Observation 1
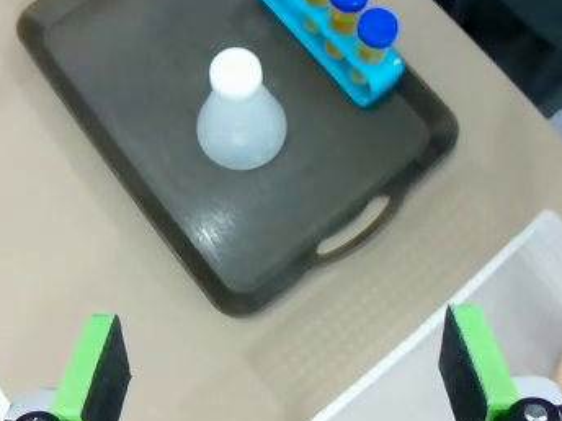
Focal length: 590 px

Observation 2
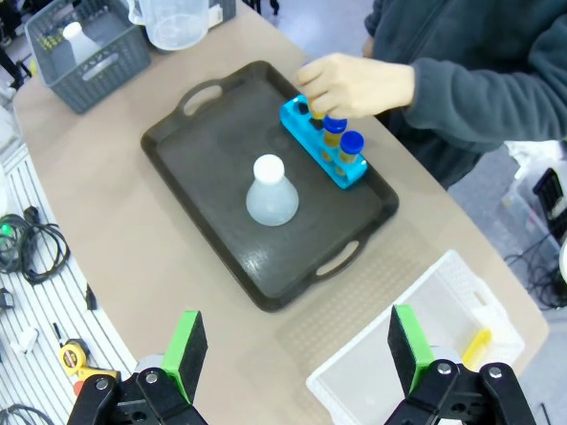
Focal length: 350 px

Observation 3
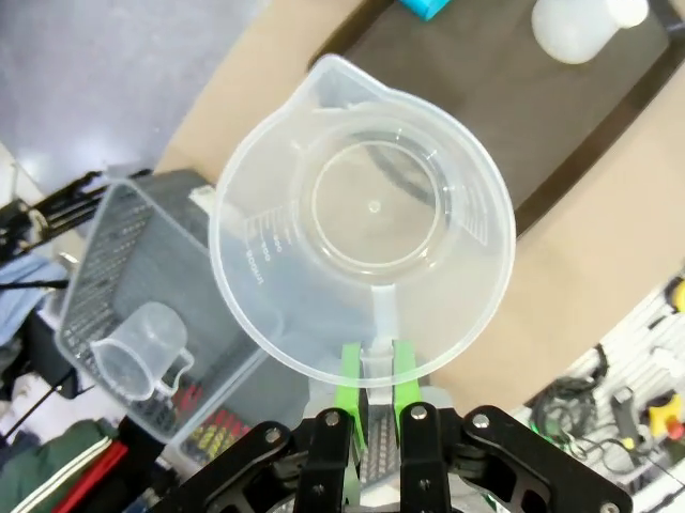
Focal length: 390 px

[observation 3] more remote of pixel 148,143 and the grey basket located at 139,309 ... Pixel 148,143.
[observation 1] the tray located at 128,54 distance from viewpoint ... 58 centimetres.
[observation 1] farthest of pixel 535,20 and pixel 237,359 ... Pixel 535,20.
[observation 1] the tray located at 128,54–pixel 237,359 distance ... 32 centimetres.
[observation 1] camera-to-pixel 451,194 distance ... 56 centimetres.
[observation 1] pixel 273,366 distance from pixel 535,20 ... 47 centimetres.
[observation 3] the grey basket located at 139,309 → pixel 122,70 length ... 130 centimetres.
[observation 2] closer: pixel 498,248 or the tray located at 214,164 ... The tray located at 214,164.
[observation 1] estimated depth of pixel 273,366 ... 53 centimetres.
